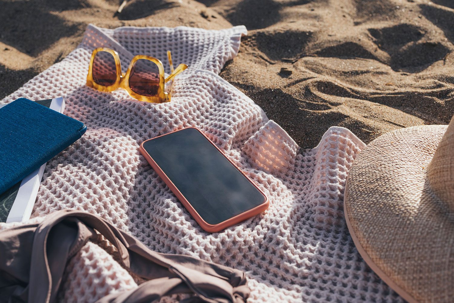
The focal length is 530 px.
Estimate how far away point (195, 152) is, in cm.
60.4
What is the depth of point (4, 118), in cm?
62.1
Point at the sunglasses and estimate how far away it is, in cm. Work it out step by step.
Pixel: (134, 78)
Edge pixels: (88, 67), (173, 82)
Size in the image = sqrt((173 - 88)**2 + (82 - 67)**2) = 86 px
Real size ~ 11.4 cm
Depth = focal length * real size / size in the image = 530 * 11.4 / 86 = 70.3 cm
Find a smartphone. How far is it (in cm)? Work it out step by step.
Pixel: (204, 179)
Edge pixels: (153, 138), (249, 217)
Size in the image = sqrt((249 - 153)**2 + (217 - 138)**2) = 124 px
Real size ~ 13.6 cm
Depth = focal length * real size / size in the image = 530 * 13.6 / 124 = 58.1 cm
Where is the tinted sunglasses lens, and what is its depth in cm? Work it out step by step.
Pixel: (145, 78)
Edge pixels: (142, 59), (146, 95)
Size in the image = sqrt((146 - 142)**2 + (95 - 59)**2) = 36 px
Real size ~ 4.8 cm
Depth = focal length * real size / size in the image = 530 * 4.8 / 36 = 70.7 cm
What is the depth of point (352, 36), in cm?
84.7
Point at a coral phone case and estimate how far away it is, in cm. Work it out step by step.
Pixel: (186, 167)
Edge pixels: (141, 144), (254, 215)
Size in the image = sqrt((254 - 141)**2 + (215 - 144)**2) = 133 px
Real size ~ 14.0 cm
Depth = focal length * real size / size in the image = 530 * 14.0 / 133 = 55.8 cm
